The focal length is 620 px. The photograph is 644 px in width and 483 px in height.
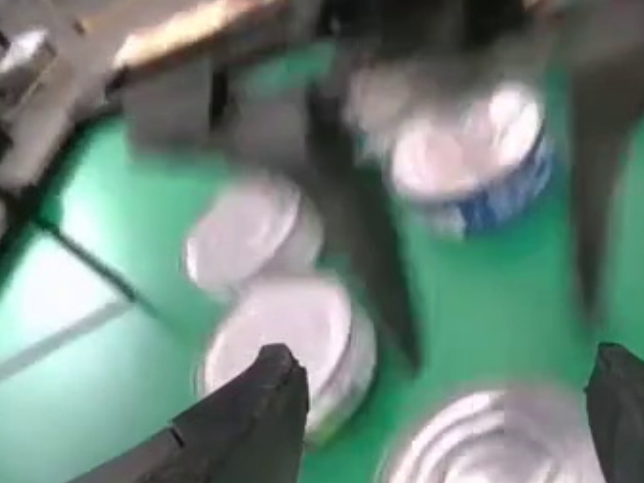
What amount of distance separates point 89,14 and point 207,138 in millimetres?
4271

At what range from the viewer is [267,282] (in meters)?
0.343

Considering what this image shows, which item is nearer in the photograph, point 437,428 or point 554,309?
point 437,428

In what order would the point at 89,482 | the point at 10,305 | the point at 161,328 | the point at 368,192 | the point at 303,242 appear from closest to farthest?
the point at 89,482
the point at 368,192
the point at 303,242
the point at 161,328
the point at 10,305

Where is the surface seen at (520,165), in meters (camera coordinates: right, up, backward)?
(0.094, 0.036, -0.288)

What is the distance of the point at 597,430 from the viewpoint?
3.70 inches

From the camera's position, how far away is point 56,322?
46.8cm

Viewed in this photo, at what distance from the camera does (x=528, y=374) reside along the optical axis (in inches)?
9.80

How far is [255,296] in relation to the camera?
315 mm

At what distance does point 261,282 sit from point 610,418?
26.3cm

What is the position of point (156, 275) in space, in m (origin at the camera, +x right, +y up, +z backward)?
(-0.112, -0.024, -0.440)

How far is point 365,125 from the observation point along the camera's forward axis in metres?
0.184

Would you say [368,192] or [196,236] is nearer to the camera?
[368,192]

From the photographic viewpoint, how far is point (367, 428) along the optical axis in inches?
10.80

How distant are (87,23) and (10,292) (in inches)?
149.05

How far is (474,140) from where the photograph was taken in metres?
0.311

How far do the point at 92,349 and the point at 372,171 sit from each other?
306 mm

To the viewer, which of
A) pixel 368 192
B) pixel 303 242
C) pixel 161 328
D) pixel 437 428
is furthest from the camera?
pixel 161 328

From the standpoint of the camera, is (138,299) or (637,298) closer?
(637,298)

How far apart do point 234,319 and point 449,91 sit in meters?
0.179

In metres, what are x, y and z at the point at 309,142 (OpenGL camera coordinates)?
(-0.003, 0.027, -0.172)

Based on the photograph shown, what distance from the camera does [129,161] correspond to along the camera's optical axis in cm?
58.0

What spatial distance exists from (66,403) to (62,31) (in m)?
4.051
